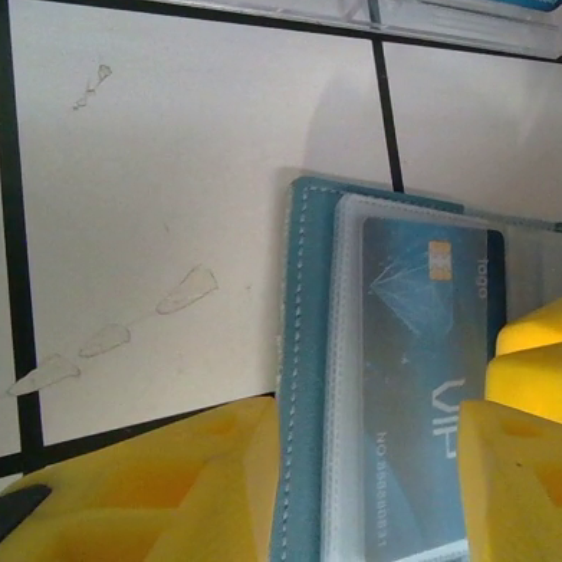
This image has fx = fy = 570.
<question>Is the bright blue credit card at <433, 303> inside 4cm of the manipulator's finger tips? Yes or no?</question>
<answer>No</answer>
